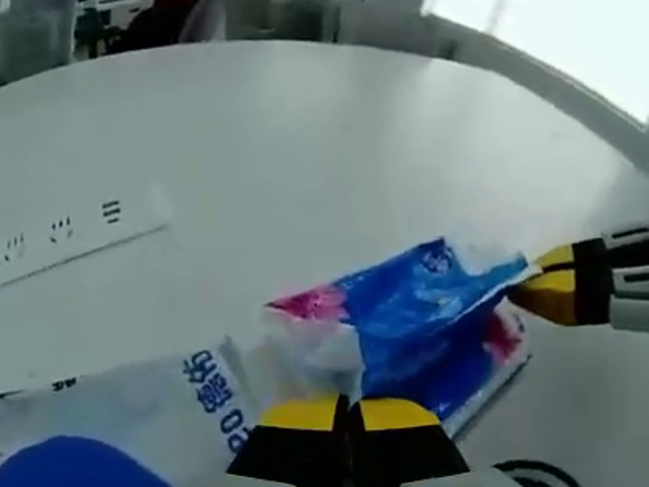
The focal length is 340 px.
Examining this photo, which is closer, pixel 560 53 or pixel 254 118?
pixel 254 118

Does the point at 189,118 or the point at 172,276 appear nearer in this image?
the point at 172,276

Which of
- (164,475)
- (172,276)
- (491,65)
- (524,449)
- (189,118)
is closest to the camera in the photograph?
(164,475)

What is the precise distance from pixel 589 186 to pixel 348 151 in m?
0.41

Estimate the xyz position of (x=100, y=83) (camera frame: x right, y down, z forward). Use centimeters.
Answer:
(-38.4, -25.8, 42.7)

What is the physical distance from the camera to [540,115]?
27.22 inches

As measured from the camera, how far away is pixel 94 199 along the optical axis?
231mm

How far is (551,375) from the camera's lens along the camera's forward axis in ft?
0.56

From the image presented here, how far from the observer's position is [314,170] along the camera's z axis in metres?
0.30

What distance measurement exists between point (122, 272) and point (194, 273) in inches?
1.95

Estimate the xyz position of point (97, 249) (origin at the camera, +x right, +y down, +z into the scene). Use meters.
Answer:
(-0.158, 0.006, 0.195)

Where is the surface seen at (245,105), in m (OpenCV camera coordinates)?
(-0.103, -0.170, 0.390)

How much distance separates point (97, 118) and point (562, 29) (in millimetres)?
2292

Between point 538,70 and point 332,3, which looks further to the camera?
point 538,70

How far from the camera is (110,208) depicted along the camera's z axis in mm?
225

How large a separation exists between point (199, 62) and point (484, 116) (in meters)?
0.53

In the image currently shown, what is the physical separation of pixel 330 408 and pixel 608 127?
2.09 metres

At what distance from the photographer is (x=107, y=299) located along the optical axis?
171 millimetres

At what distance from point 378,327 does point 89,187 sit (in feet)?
0.87

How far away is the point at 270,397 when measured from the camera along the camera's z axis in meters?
0.14

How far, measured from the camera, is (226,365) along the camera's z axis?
6.11 inches

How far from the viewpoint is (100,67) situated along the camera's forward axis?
495 mm

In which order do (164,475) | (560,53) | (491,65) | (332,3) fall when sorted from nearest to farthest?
(164,475), (332,3), (560,53), (491,65)
